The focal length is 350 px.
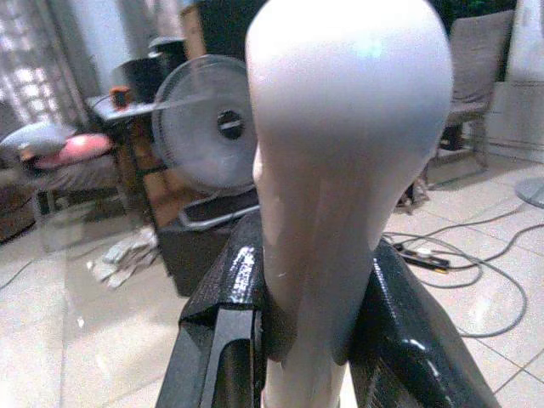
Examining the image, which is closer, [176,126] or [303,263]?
[303,263]

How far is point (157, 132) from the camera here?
35.71 inches

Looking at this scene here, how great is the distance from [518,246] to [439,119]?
1.39 metres

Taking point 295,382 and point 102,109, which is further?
point 102,109

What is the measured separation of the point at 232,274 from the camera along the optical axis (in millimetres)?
62

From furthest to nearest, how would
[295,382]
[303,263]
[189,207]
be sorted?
1. [189,207]
2. [295,382]
3. [303,263]

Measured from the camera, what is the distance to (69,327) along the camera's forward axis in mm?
1093

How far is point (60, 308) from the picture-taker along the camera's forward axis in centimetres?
118.4

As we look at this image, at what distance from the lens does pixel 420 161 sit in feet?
0.20

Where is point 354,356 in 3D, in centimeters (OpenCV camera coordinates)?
(1.6, 3.1, 6.9)

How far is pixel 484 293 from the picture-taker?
3.314 feet

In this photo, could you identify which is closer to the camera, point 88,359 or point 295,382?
point 295,382

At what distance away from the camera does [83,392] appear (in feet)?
2.91

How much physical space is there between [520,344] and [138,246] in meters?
1.23

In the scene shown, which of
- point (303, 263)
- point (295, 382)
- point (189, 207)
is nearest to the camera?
point (303, 263)

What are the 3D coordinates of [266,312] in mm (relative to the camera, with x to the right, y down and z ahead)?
(-2, 21, 67)

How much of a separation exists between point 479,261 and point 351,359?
1.25 m

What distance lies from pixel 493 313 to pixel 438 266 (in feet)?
0.67

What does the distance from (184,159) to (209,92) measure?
20.2 centimetres

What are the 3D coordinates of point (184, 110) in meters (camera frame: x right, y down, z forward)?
(-0.243, -0.246, 0.933)

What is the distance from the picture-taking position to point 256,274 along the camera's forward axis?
0.06 metres

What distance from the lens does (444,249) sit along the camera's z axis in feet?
3.95

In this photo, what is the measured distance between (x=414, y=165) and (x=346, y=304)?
2.7cm
